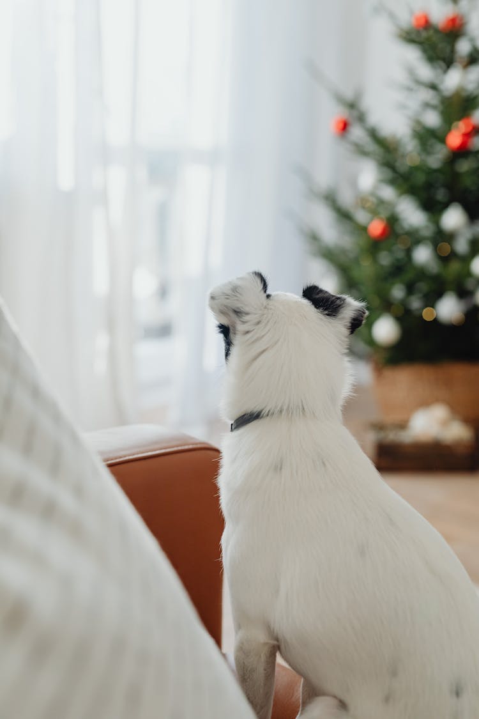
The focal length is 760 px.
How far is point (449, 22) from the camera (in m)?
2.99
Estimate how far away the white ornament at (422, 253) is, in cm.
318.2
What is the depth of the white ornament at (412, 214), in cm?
329.3
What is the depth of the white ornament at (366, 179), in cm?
327.5
